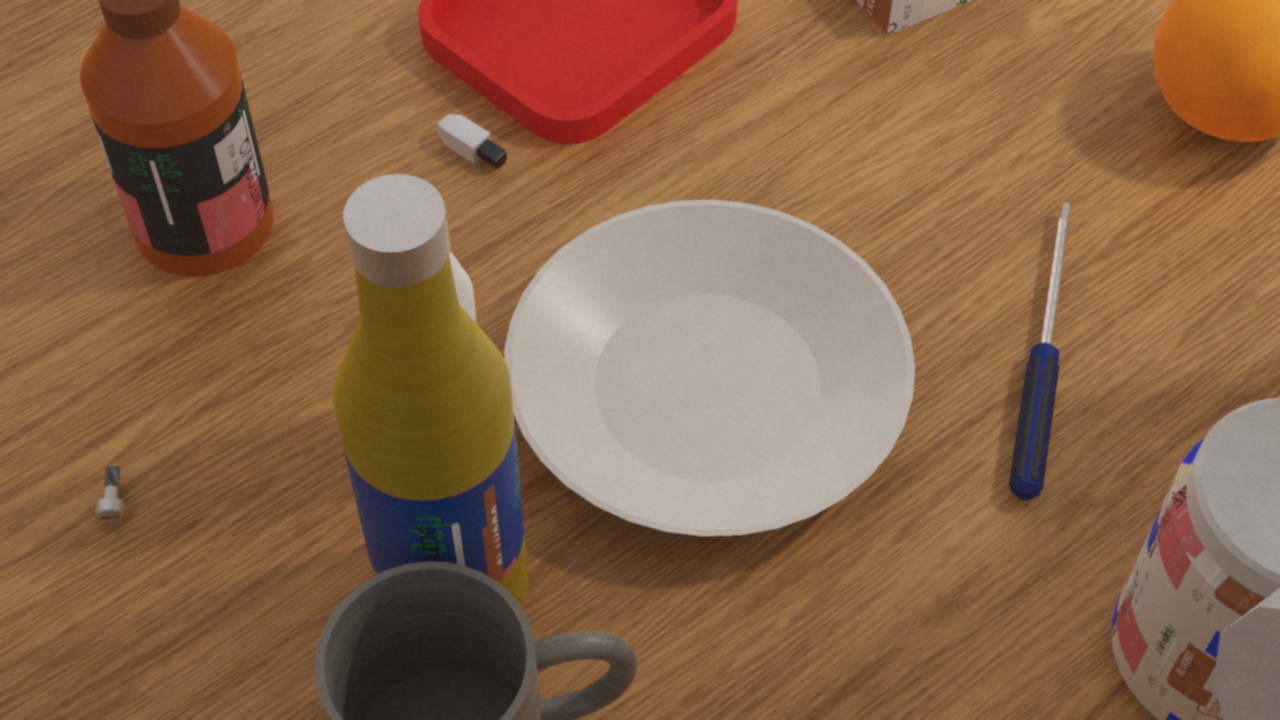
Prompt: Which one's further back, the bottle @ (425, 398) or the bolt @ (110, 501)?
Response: the bolt

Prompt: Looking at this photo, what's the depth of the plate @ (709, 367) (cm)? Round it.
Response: ~80 cm

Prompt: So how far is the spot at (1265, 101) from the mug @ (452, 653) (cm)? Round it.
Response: ~43 cm

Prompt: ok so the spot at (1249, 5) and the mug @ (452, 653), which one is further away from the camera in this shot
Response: the spot at (1249, 5)

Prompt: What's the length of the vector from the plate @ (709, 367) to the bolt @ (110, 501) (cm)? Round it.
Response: ~25 cm

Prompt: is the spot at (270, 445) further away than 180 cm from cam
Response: no

